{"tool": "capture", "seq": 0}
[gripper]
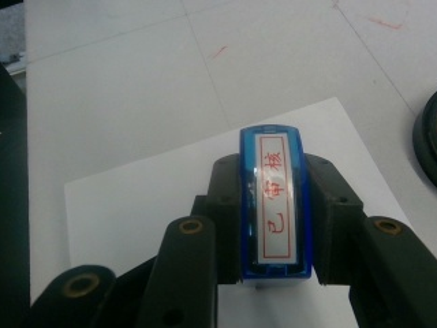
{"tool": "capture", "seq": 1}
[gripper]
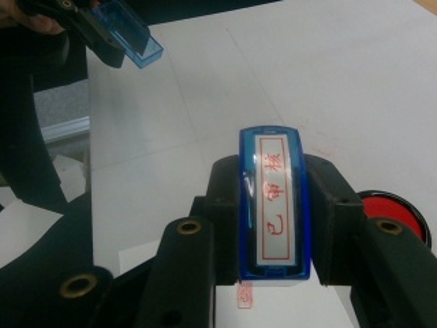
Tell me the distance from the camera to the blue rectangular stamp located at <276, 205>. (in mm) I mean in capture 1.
85 mm
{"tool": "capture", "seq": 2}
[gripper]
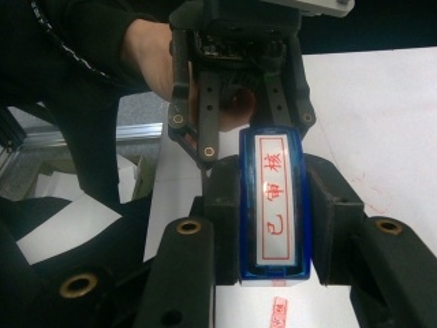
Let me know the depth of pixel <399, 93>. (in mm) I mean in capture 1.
321 mm
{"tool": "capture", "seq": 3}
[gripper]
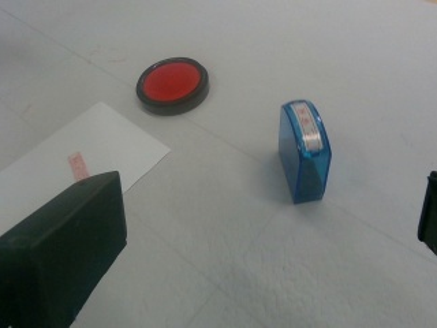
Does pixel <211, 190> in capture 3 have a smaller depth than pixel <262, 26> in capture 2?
no
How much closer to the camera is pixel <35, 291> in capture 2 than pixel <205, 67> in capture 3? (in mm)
69 mm
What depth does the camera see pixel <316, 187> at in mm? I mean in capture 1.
82 mm
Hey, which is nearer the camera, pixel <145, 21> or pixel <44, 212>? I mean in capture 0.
pixel <44, 212>
